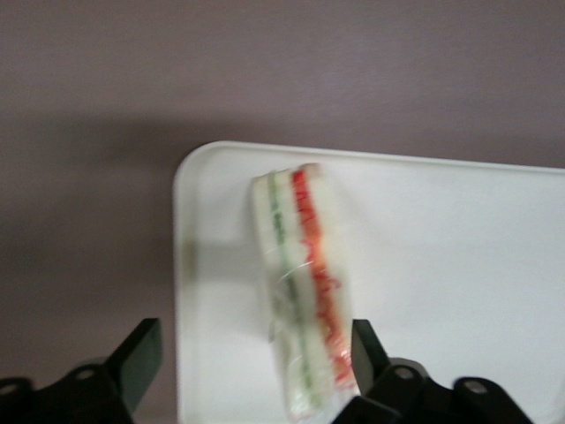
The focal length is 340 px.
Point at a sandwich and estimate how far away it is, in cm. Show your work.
Location: (305, 296)
Opposite edges: (265, 300), (347, 288)
Size in pixels = √((347 − 265)² + (300 − 288)²) = 83 px
Real size ≈ 5.4 cm
Distance = focal length × real size ÷ size in pixels = 340 × 5.4 ÷ 83 = 22.1 cm
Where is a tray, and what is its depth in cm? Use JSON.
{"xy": [459, 265], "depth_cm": 28.2}
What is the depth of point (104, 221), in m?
0.244
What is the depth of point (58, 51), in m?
0.210
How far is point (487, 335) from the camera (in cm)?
30.5
